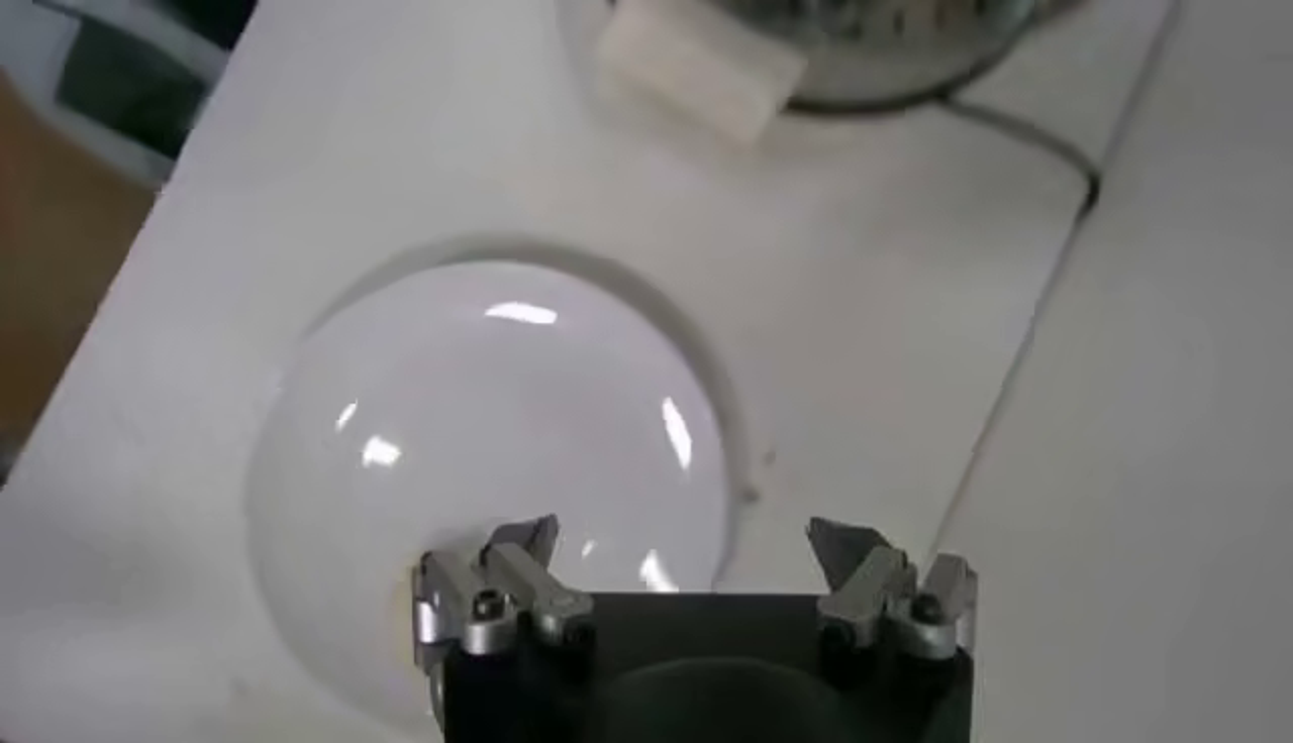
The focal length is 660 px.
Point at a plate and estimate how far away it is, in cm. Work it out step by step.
Pixel: (491, 400)
Opposite edges: (259, 584), (687, 366)
Span in the image = sqrt((687 - 259)**2 + (584 - 366)**2) = 480 px
Real span ~ 30.9 cm
Depth = focal length * real span / span in the image = 660 * 30.9 / 480 = 42.5 cm
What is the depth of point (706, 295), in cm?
46.7
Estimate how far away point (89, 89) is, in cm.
82.8
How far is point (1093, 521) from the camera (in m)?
0.499
